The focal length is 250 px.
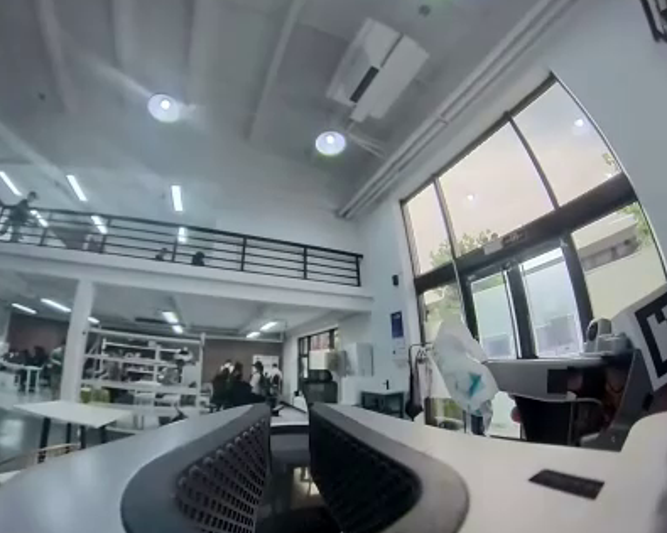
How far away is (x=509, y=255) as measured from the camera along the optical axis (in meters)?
3.348

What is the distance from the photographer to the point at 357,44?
3060mm

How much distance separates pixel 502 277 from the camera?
3.422m

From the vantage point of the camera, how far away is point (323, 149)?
4367mm

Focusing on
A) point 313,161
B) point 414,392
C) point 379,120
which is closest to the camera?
point 414,392

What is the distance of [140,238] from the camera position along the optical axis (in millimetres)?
3875

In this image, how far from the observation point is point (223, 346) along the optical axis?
7.039m

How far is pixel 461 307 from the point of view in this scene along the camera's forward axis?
3.900 metres

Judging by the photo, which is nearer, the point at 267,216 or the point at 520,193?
the point at 520,193

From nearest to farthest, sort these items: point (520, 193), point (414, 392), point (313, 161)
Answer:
point (520, 193)
point (414, 392)
point (313, 161)

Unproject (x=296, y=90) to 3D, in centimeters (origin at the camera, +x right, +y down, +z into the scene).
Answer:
(-61.4, -344.7, 439.3)

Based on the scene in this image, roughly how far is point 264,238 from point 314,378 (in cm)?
290.1

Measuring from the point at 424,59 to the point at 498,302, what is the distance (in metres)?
3.676

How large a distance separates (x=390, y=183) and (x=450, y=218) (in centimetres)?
130.2

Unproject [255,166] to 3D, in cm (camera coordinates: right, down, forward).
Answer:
(-174.4, -236.1, 551.8)

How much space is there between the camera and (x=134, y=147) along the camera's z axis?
438.6 cm

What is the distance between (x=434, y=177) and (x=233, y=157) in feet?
14.271

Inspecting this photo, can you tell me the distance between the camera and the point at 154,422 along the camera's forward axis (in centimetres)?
366.4

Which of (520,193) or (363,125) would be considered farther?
(363,125)

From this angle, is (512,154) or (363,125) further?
(363,125)

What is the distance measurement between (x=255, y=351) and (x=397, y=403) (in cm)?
400.2

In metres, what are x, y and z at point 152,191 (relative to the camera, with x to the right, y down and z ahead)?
(-4.373, -1.929, 5.194)

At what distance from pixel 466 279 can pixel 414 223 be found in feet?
5.460
